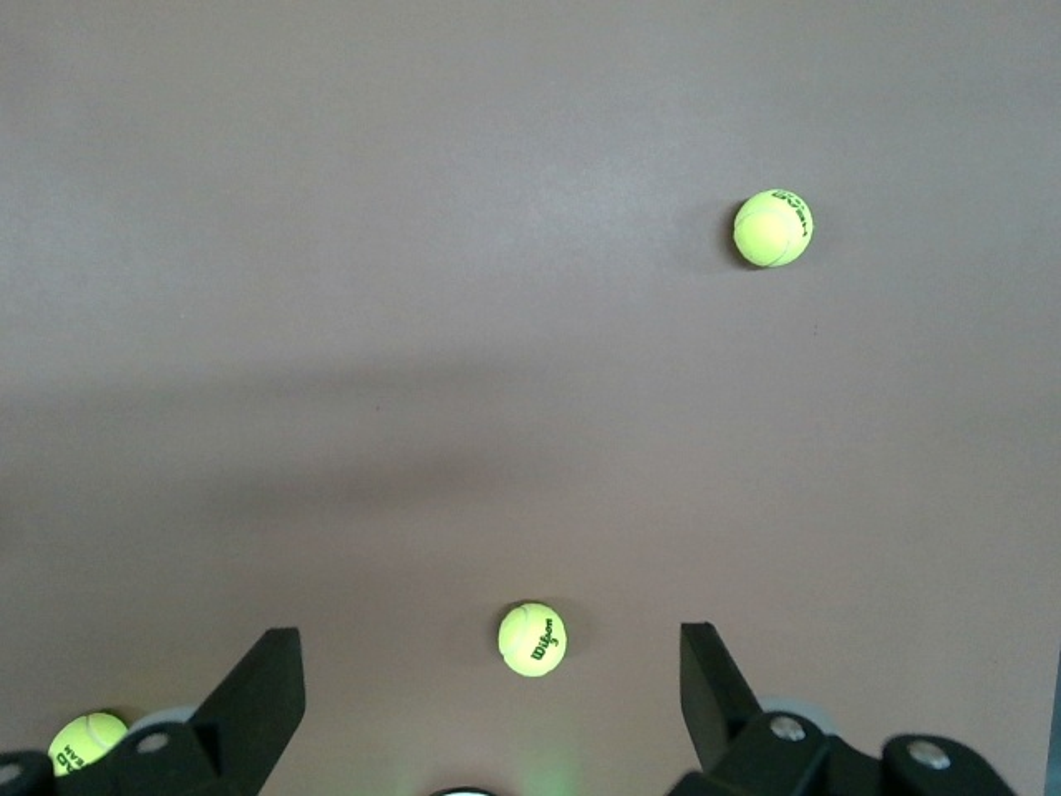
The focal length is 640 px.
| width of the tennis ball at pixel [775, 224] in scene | 6.5 centimeters |
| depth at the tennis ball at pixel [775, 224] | 54.9 centimeters |
